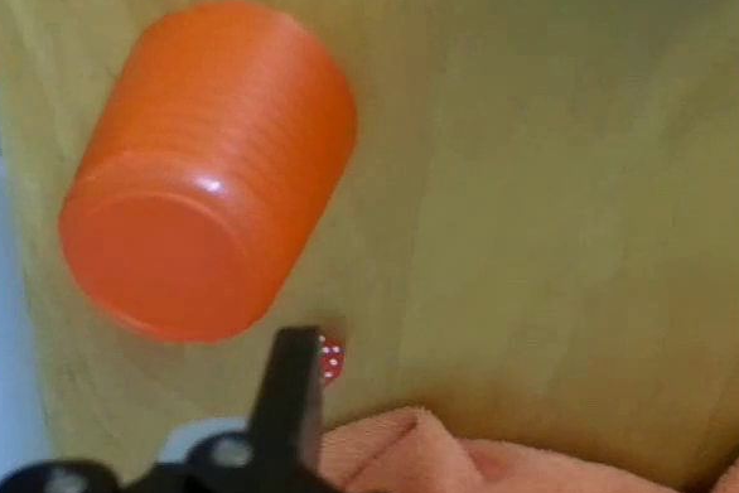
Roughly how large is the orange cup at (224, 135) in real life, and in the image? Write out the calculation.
Real size ≈ 10.3 cm
Endpoints: (129, 327), (285, 14)
Apparent size = √((285 − 129)² + (327 − 14)²) = 350 px
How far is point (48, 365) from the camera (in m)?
0.375
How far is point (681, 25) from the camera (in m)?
0.269
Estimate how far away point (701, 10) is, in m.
0.266
